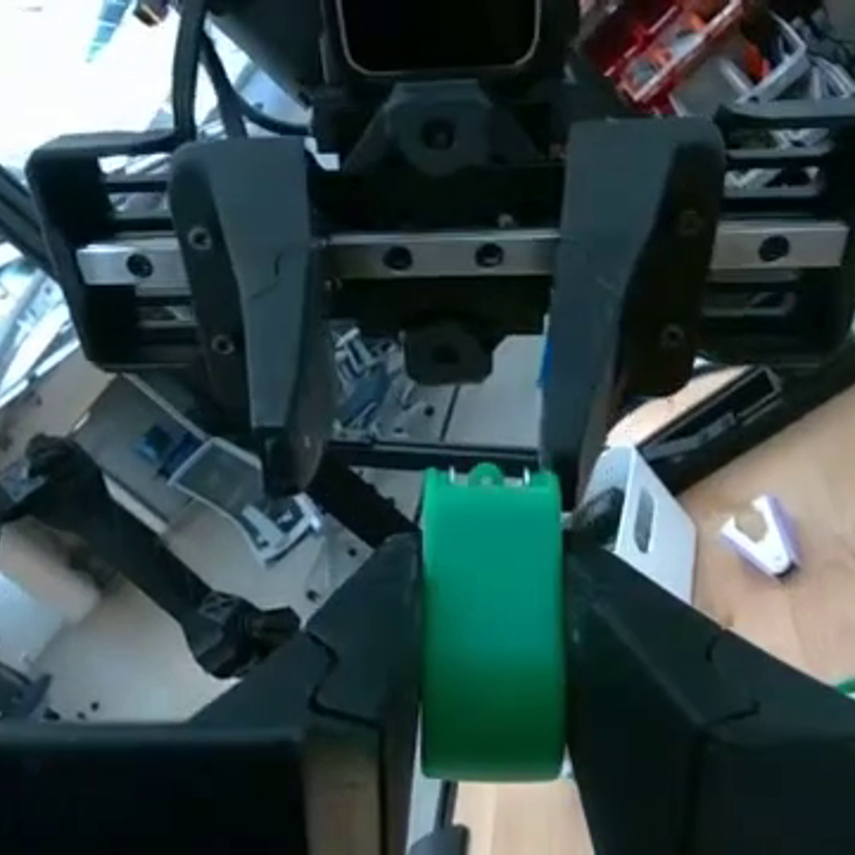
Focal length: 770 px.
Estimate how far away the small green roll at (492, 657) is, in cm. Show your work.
True size ≈ 3.7 cm
Edges: (492, 466), (492, 780)
Apparent size = 780 - 466 = 314 px
Depth = focal length * true size / apparent size = 770 * 3.7 / 314 = 9.1 cm
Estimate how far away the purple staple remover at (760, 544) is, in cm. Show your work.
True size ≈ 3.7 cm
Edges: (745, 560), (787, 518)
Apparent size = sqrt((787 - 745)^2 + (560 - 518)^2) = 59 px
Depth = focal length * true size / apparent size = 770 * 3.7 / 59 = 48.3 cm
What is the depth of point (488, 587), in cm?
8.9
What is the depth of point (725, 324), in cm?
17.2
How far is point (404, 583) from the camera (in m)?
0.087
